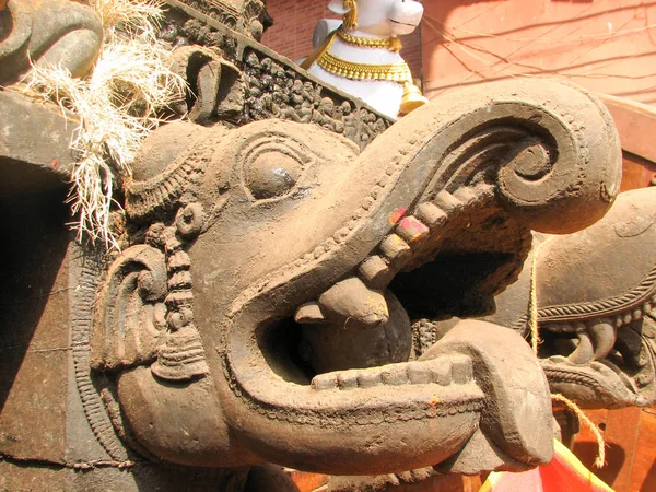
Taking depth into account, the carved stone creature sculpture at (332, 285) and the spot at pixel (97, 196) are 39 centimetres apart.
Taking depth into account, the spot at pixel (479, 112) and the spot at pixel (229, 189) are 37 centimetres apart.
The distance between the lens and the carved stone creature sculpture at (332, 285) is 130 centimetres.
